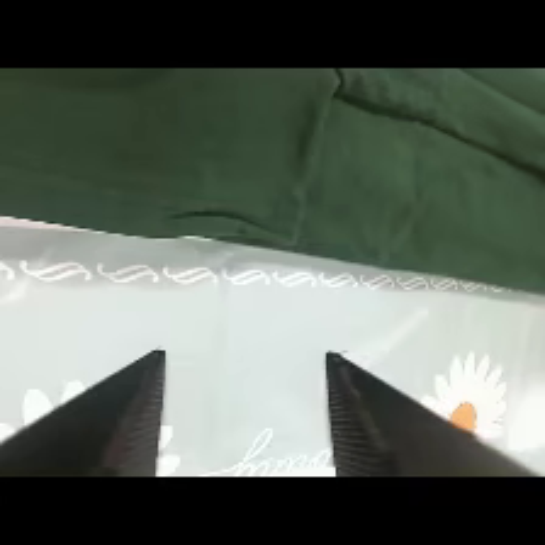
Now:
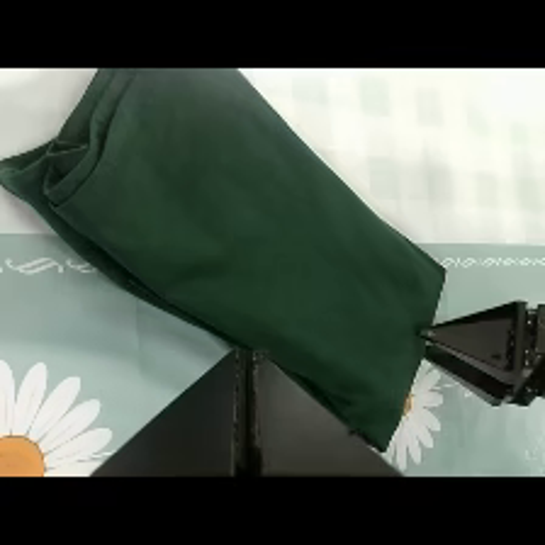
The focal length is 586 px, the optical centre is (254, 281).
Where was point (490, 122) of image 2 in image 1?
out of view
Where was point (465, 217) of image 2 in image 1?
out of view
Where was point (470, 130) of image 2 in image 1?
out of view
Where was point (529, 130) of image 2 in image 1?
out of view
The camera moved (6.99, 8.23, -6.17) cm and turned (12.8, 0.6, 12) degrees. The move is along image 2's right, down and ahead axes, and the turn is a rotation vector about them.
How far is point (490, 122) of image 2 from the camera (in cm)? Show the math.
In image 1: out of view, so can't triangulate
Estimated depth ≈ 63.5 cm
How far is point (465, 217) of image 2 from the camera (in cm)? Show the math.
In image 1: out of view, so can't triangulate
Estimated depth ≈ 58.6 cm
